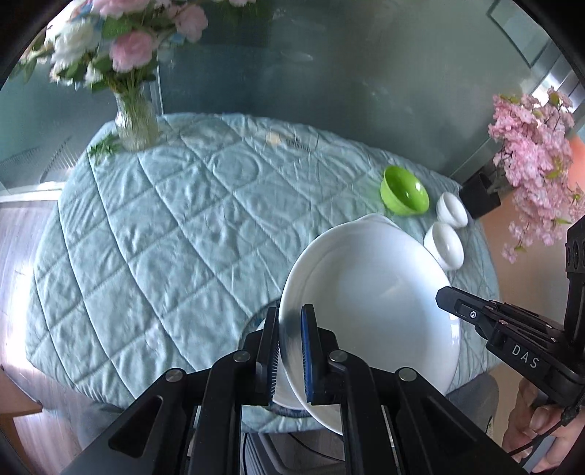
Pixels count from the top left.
The estimated depth of the surface at (351, 115) from the camera is 56.1 centimeters.
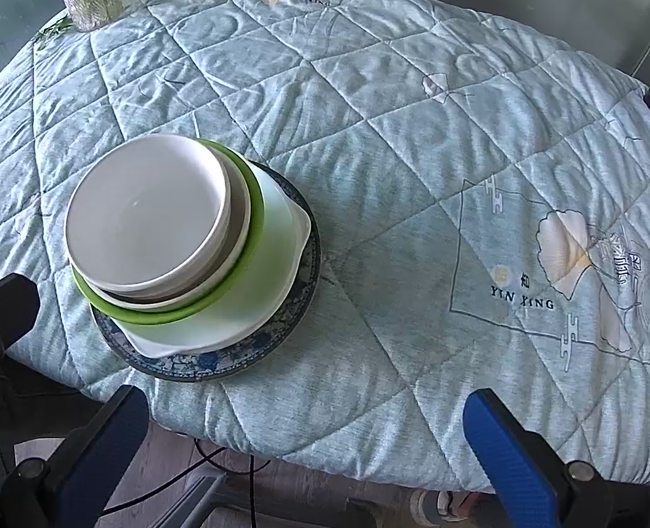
The estimated depth of the surface at (100, 71) from the camera is 37.8 centimeters.
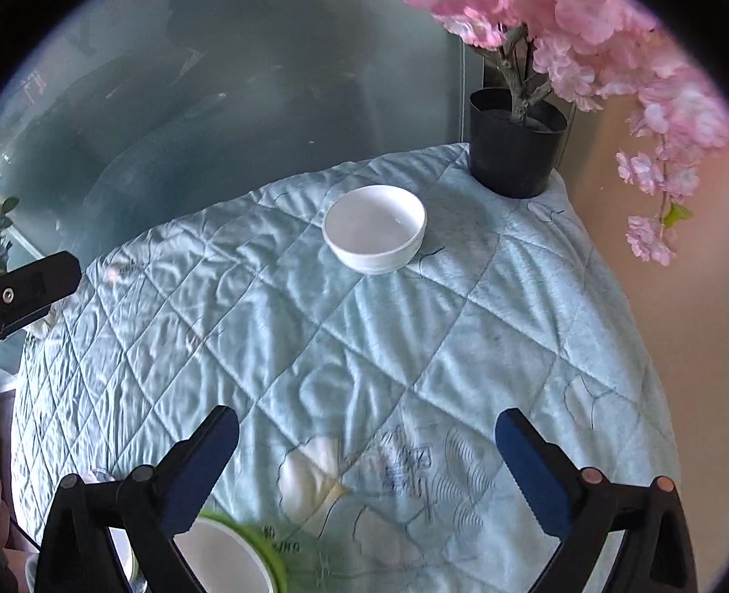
The estimated depth of the surface at (237, 345) from the camera is 30.3 centimeters.
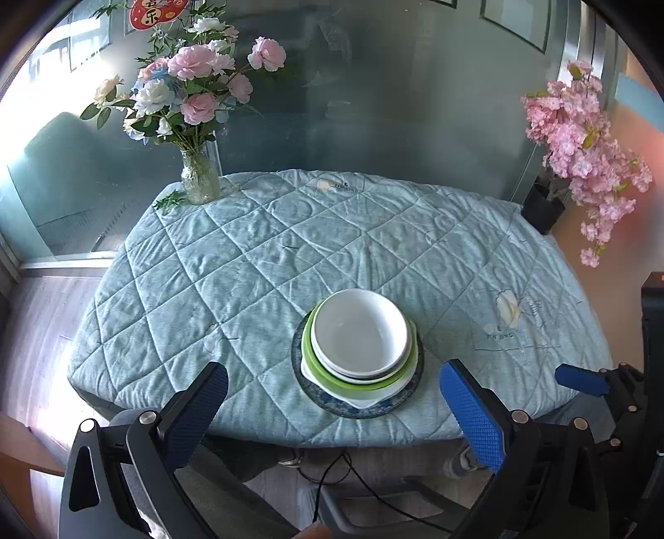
The estimated depth of the surface at (507, 335) from the camera is 36.0 centimeters.
